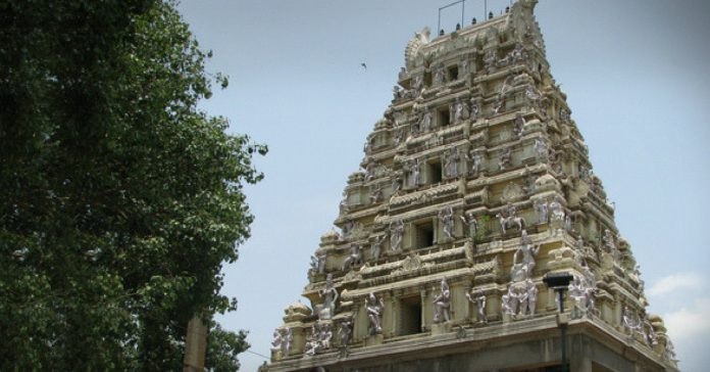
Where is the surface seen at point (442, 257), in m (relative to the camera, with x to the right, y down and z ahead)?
(3.43, 2.79, 31.91)

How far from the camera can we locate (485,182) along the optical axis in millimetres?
33750

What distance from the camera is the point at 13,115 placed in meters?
16.5

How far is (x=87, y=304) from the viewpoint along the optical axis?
18938mm

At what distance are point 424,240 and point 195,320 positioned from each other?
1193cm

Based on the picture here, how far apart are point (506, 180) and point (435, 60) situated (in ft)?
30.1

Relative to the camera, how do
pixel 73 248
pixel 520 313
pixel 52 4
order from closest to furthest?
pixel 52 4, pixel 73 248, pixel 520 313

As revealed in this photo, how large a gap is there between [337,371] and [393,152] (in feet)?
36.0

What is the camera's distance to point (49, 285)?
718 inches

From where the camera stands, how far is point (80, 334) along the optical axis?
1909 centimetres

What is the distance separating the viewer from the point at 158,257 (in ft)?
69.2

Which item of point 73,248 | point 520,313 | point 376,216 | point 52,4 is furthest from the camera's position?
point 376,216

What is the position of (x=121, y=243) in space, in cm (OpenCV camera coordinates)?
(-621, 154, 2164)

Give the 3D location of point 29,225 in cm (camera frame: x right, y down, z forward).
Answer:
(-794, 96, 1980)

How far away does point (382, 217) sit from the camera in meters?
35.4

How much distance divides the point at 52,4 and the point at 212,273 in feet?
29.0

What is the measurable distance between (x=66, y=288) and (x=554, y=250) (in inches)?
687

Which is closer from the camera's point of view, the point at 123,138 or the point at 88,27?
the point at 88,27

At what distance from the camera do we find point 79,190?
20.0 meters

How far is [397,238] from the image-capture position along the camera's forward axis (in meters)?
34.1

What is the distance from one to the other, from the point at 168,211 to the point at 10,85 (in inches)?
256

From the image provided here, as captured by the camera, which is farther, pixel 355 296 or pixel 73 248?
pixel 355 296

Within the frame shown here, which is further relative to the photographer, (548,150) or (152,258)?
(548,150)
